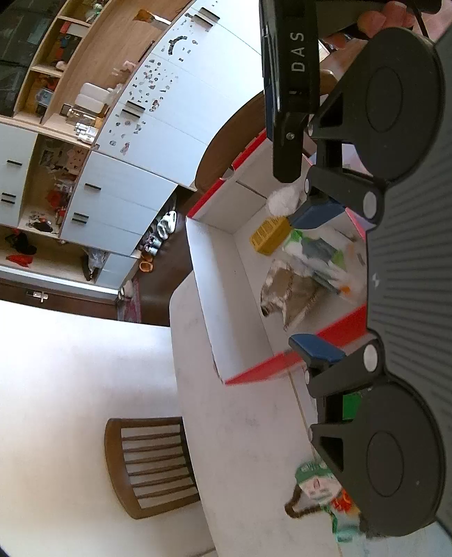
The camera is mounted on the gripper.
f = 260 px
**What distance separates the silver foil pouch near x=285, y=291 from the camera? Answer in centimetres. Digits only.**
33.7

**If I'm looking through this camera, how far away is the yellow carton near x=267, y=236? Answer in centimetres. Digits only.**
39.2

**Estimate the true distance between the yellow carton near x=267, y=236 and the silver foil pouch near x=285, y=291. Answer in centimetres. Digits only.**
10.1

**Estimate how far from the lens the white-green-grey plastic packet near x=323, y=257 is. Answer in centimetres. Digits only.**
28.1

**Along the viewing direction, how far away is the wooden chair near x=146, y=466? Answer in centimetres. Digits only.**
87.8

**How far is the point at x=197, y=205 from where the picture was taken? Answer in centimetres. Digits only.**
41.8

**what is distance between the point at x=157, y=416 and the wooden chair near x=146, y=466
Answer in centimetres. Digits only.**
27.7

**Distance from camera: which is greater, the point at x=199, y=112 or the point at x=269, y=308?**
point at x=199, y=112

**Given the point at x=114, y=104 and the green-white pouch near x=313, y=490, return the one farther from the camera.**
point at x=114, y=104

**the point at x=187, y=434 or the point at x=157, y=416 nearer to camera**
point at x=187, y=434

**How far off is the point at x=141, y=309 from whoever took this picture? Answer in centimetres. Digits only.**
262.6

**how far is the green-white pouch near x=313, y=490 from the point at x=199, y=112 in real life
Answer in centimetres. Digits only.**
202.9

